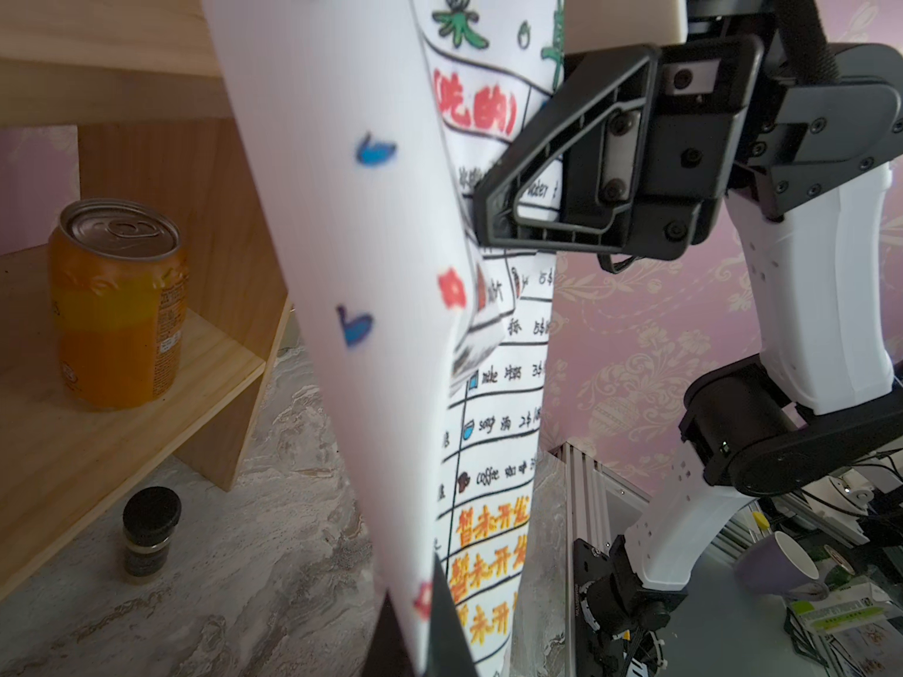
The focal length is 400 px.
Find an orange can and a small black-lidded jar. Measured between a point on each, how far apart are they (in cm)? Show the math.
Orange can: at (115, 253), depth ≈ 20.2 cm
Small black-lidded jar: at (150, 517), depth ≈ 32.9 cm
Offset in the image plane ≈ 19.1 cm
Depth offset = 32.9 - 20.2 = 12.7 cm
Straight-line distance = √(offset in the image plane² + depth offset²) = √(19.1² + 12.7²) = 22.9 cm
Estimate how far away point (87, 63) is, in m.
0.11
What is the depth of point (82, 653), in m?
0.33
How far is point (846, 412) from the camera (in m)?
0.29
